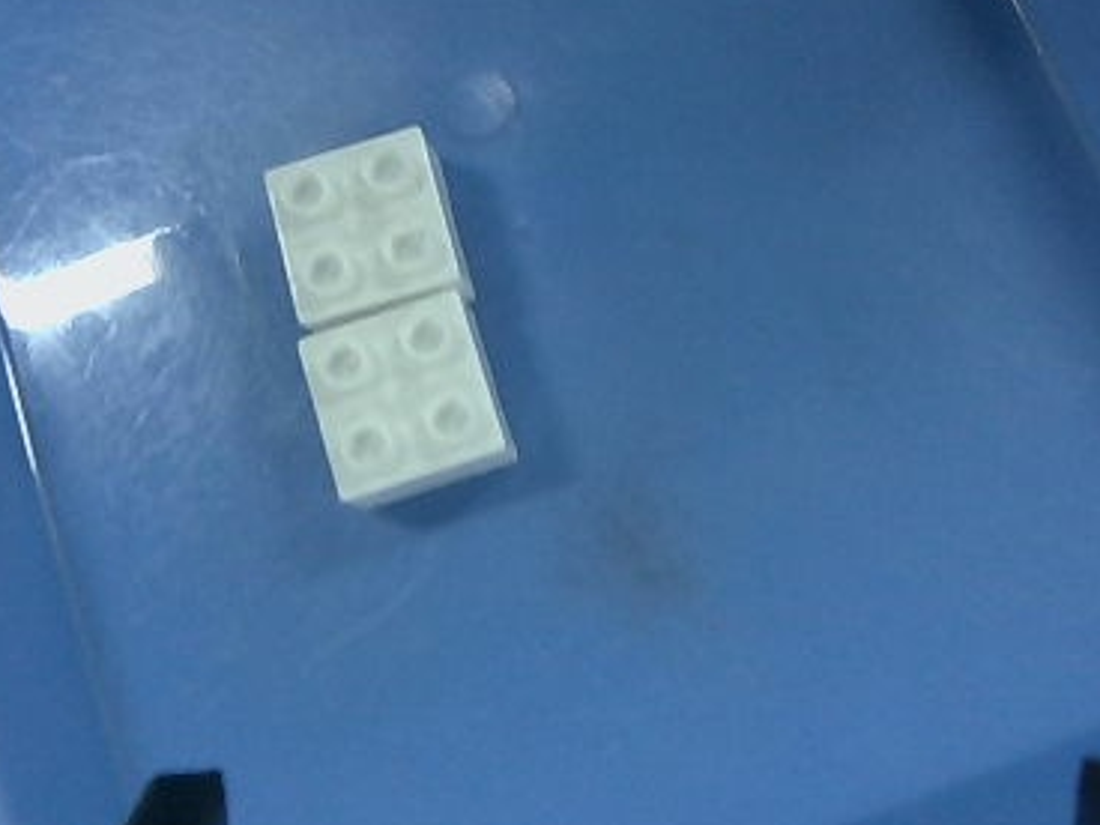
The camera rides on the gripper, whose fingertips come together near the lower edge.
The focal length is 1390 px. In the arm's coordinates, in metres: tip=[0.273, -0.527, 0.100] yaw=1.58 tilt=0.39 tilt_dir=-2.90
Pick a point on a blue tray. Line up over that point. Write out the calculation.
Blue tray: pixel (990, 422)
Where the gripper would land: (661, 749)
Gap right in the image ≈ 0.065 m
Gap up in the image ≈ 0.058 m
Image right, in the arm's axes = (cos(yaw), sin(yaw)) = (cos(1.58), sin(1.58)) = (-0.009, 1.000)
Image up, in the arm's axes = (-sin(yaw), cos(yaw)) = (-1.000, -0.009)
Move = gap right × image right + gap up × image up = 0.065 × (-0.009, 1.000) + 0.058 × (-1.000, -0.009) = (-0.059, 0.064) m
Goal = tip + move = (0.273, -0.527) + (-0.059, 0.064) = (0.214, -0.463) m
Distance to move = √((-0.059)² + 0.064²) = 0.087 m
Lined up before moving (within 0.02 m)? 0.087 ≥ 0.02, so no
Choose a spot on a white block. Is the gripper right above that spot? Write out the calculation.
White block: pixel (399, 378)
Where the gripper would land: (661, 749)
Gap right in the image ≈ -0.045 m
Gap up in the image ≈ 0.067 m
Image right, in the arm's axes = (cos(yaw), sin(yaw)) = (cos(1.58), sin(1.58)) = (-0.009, 1.000)
Image up, in the arm's axes = (-sin(yaw), cos(yaw)) = (-1.000, -0.009)
Move = gap right × image right + gap up × image up = -0.045 × (-0.009, 1.000) + 0.067 × (-1.000, -0.009) = (-0.067, -0.046) m
Goal = tip + move = (0.273, -0.527) + (-0.067, -0.046) = (0.206, -0.573) m
Distance to move = √((-0.067)² + (-0.046)²) = 0.081 m
Lined up (within 0.02 m)? 0.081 ≥ 0.02, so no
